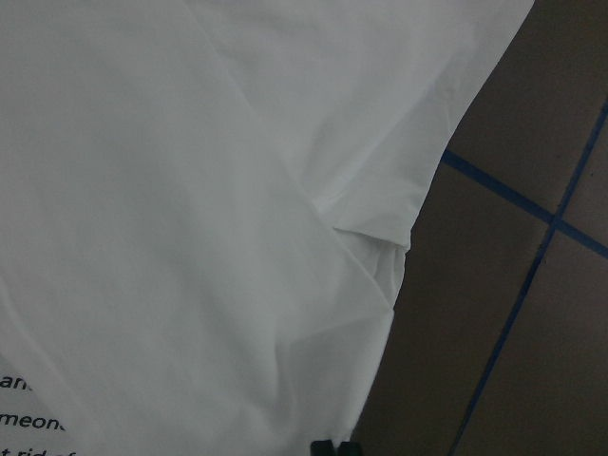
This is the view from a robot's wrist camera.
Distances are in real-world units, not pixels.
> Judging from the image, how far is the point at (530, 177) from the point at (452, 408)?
Approximately 22.0 centimetres
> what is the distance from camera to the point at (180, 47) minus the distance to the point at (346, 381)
Approximately 6.4 centimetres
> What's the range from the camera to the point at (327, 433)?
Approximately 16.6 centimetres
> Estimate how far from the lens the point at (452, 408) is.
Approximately 40.8 centimetres
